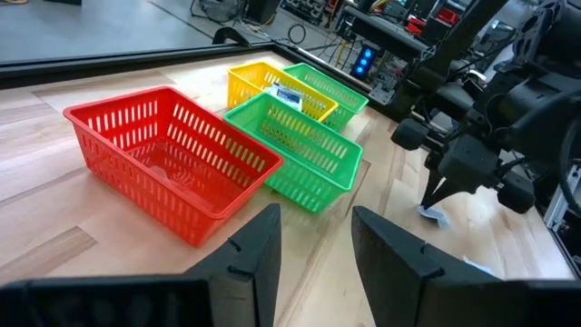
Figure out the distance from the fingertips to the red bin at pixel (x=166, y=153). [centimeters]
27.5 cm
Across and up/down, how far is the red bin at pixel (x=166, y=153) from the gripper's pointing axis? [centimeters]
left 15.6 cm, down 4.5 cm
